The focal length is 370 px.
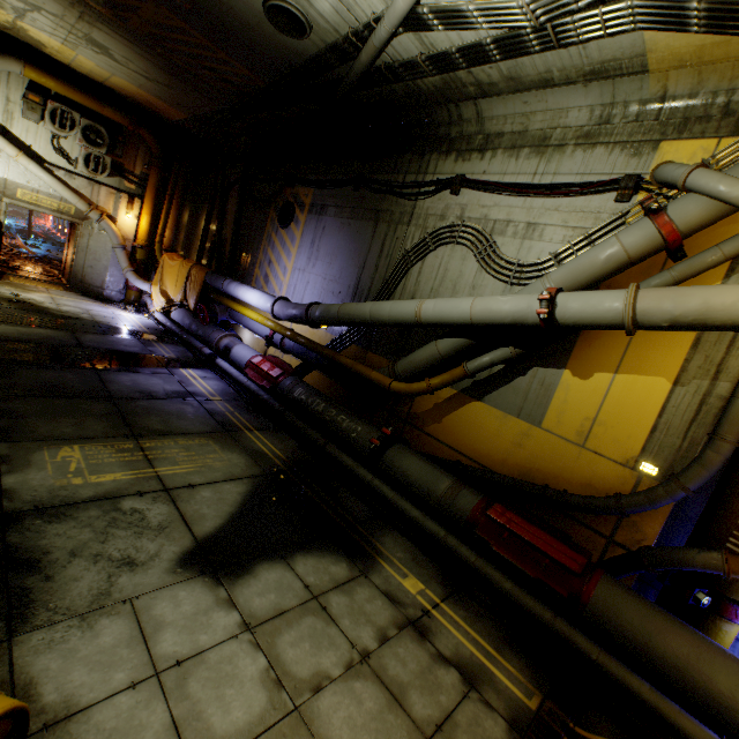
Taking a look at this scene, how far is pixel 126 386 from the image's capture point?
7.34m

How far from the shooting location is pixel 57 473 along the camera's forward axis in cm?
438

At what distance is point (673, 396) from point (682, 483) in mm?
1120

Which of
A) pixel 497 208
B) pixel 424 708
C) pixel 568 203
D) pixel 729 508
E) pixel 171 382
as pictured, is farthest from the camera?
pixel 171 382

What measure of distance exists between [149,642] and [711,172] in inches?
285

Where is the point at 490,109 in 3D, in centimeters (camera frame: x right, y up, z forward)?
(225, 484, 688)

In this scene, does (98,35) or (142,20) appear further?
(98,35)

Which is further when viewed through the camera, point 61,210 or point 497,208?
point 61,210

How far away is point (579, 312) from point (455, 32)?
454cm

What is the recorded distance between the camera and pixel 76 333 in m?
9.48

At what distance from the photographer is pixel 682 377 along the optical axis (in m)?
4.90

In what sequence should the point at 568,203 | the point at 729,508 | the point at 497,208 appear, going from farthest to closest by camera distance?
the point at 497,208 → the point at 568,203 → the point at 729,508

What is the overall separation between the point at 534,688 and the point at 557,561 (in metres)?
1.45

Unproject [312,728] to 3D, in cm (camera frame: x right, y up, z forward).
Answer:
(-42, -262, 270)

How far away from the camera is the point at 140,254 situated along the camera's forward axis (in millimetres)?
14578

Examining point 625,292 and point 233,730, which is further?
point 625,292

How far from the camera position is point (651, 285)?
16.0ft

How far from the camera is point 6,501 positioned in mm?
3773

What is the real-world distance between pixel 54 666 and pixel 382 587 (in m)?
2.93

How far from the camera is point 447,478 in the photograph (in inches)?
233

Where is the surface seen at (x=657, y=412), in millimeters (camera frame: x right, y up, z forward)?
(3932, -591, 5043)

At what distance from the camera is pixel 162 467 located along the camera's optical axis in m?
5.16

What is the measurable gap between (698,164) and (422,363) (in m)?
4.42
